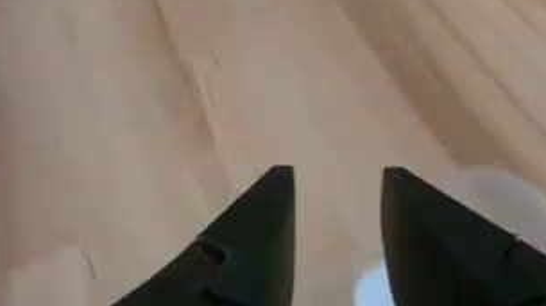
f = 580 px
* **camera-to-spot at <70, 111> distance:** 388 millimeters
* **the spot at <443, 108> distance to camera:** 321 millimeters
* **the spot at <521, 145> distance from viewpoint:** 299 millimeters
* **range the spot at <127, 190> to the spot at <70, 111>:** 82 millimeters
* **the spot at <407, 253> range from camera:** 91 millimeters
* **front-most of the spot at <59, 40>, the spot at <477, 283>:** The spot at <477, 283>
